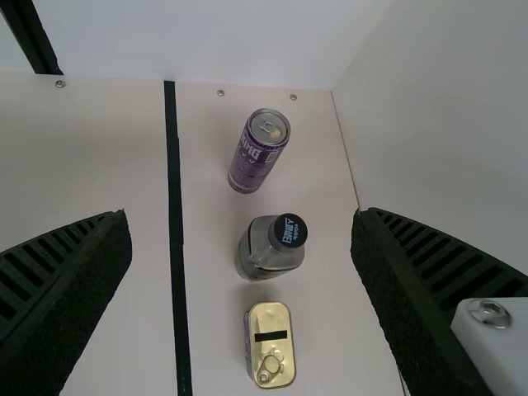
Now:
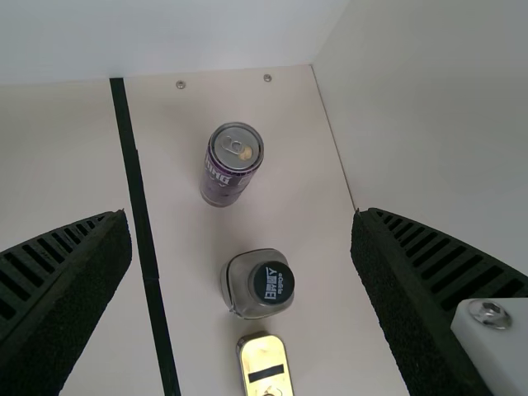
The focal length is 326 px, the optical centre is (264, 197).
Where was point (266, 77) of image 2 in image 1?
[292, 96]
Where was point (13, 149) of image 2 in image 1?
[80, 124]
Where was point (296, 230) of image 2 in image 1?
[307, 223]
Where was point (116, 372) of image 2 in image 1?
[136, 320]
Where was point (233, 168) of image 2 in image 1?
[265, 143]
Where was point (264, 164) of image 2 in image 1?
[284, 164]
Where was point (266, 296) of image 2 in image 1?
[283, 239]
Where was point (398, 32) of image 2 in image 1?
[405, 59]
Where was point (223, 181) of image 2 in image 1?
[253, 156]
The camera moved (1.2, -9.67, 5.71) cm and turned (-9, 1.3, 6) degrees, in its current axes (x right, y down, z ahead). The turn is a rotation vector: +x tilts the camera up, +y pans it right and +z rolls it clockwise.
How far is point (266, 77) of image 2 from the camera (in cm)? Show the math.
Same point in image 1: (292, 96)
Lens distortion: small
With the camera's turn undone = (292, 96) rotated by (9, -1.3, -6) degrees = (272, 35)
Parallax in y = 35 - 77 = -42 px
Pixels from centre = 35 - 197 = -162 px
Depth = (focal length · move down - pixels from centre · move ahead) / parallax = (326 · (-9.67) - (-162) · 5.71) / (-42) = (-3152.42 - (-925.02)) / (-42) = -2227.4 / (-42) = 53.0 cm
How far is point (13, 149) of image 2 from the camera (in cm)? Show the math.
Same point in image 1: (80, 124)
Lens distortion: small
With the camera's turn undone = (80, 124) rotated by (9, -1.3, -6) degrees = (52, 88)
Parallax in y = 88 - 149 = -61 px
Pixels from centre = 88 - 197 = -109 px
Depth = (focal length · move down - pixels from centre · move ahead) / parallax = (326 · (-9.67) - (-109) · 5.71) / (-61) = (-3152.42 - (-622.39)) / (-61) = -2530.03 / (-61) = 41.5 cm
